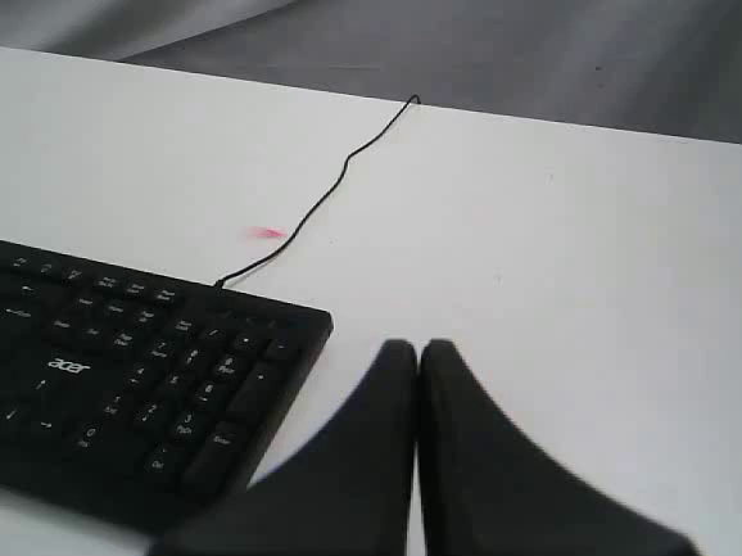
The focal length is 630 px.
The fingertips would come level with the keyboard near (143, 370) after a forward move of 18 centimeters.
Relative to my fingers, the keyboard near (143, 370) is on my left.
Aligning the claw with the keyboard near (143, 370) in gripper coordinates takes 13 centimeters to the left and 10 centimeters down.
